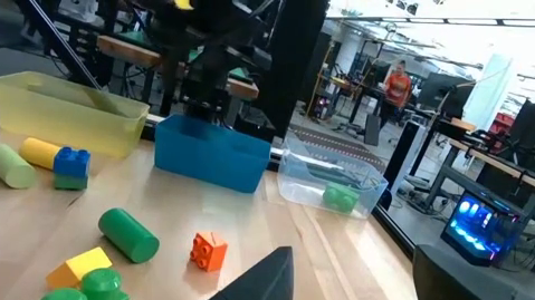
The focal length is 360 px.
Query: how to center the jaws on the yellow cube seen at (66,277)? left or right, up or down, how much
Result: Adjust 7.9 inches to the left and 3.8 inches down.
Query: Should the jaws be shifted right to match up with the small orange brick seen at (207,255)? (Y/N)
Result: N
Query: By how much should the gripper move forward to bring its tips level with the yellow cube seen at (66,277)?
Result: Around 5.6 inches forward.
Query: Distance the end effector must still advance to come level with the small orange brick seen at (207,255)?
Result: 9.3 inches.
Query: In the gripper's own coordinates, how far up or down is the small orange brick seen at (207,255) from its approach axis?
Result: For the arm to point straight at the small orange brick seen at (207,255), its up/down shift in the end effector's frame is 5.1 inches down.
